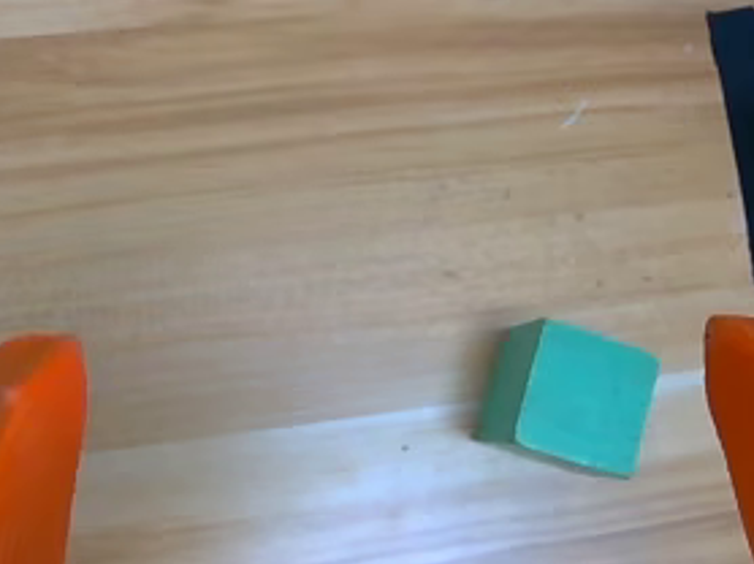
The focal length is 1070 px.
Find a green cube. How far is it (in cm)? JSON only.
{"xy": [565, 397], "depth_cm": 32.6}
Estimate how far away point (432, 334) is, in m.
0.36
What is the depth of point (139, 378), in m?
0.35
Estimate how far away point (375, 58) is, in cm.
37.3
